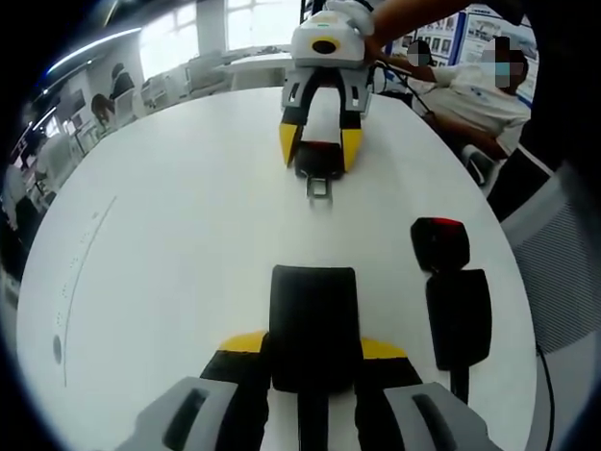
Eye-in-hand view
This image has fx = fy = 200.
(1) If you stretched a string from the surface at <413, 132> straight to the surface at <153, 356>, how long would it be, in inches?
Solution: 19.5 inches.
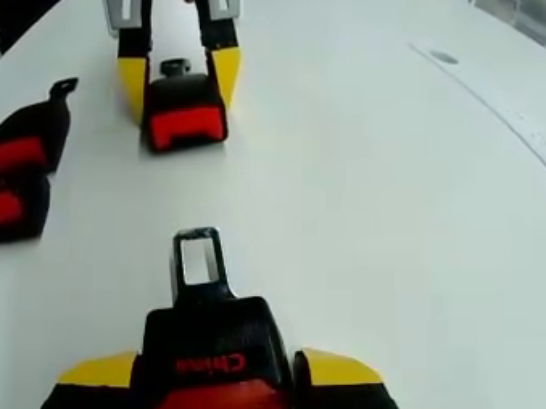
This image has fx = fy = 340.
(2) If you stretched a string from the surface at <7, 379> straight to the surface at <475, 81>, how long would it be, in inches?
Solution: 19.6 inches.
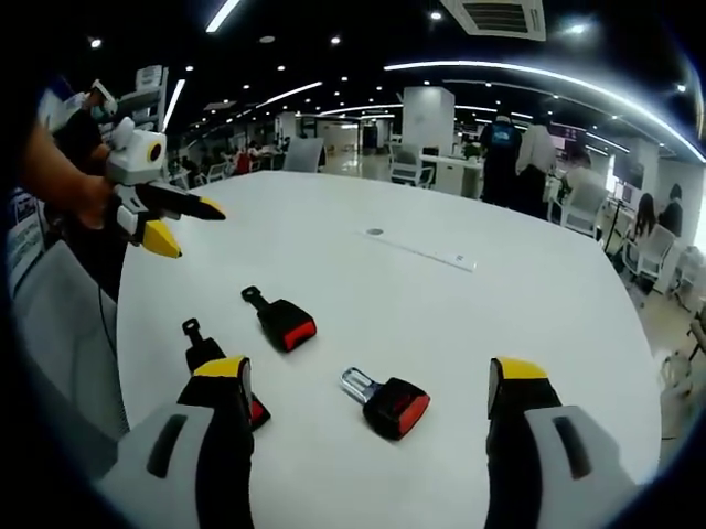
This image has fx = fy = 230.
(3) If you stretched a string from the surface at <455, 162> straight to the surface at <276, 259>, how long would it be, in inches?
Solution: 120.3 inches.
